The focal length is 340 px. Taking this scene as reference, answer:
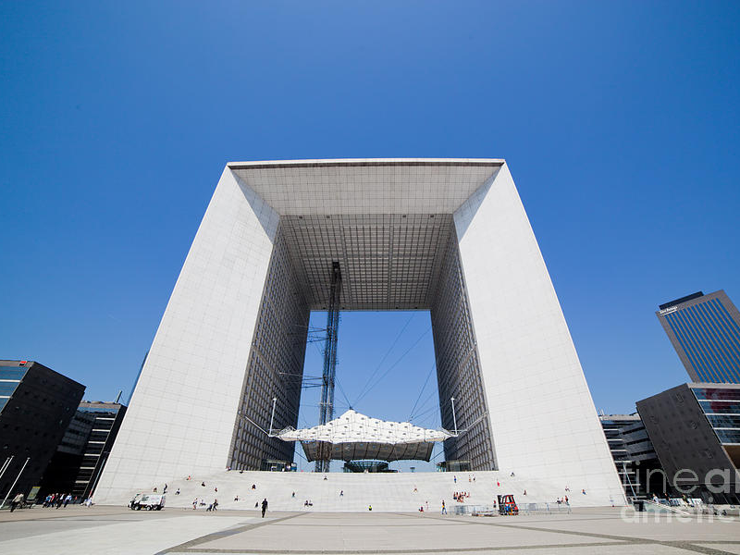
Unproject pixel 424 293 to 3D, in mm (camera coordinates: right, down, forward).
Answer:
(11736, 3395, 72845)

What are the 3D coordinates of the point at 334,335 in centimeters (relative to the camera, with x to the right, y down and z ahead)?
(-661, 1070, 6318)

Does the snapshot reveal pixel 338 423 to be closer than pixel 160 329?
No

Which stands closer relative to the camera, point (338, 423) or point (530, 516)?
point (530, 516)

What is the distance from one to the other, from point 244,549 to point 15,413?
81.6 meters

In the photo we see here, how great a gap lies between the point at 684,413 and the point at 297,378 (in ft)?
263

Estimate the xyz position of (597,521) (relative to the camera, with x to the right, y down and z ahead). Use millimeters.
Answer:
(9704, 10387, 14300)

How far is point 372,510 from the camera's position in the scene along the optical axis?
28809 millimetres

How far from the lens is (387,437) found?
45.4 metres

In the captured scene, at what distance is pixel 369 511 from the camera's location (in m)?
28.3

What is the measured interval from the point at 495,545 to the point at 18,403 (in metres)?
85.7

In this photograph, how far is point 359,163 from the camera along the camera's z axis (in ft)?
157

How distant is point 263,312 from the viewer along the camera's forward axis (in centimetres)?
4707

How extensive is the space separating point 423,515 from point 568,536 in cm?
1621

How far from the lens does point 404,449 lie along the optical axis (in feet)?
166

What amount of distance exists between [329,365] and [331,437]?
674 inches

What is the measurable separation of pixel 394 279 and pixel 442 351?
17.3m

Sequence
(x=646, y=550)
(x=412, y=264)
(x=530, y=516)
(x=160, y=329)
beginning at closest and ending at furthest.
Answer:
1. (x=646, y=550)
2. (x=530, y=516)
3. (x=160, y=329)
4. (x=412, y=264)

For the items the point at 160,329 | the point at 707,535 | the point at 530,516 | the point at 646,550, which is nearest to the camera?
the point at 646,550

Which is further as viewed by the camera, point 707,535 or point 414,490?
point 414,490

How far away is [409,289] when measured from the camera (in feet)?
236

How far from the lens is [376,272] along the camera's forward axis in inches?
2622

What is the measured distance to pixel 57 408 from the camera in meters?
69.6
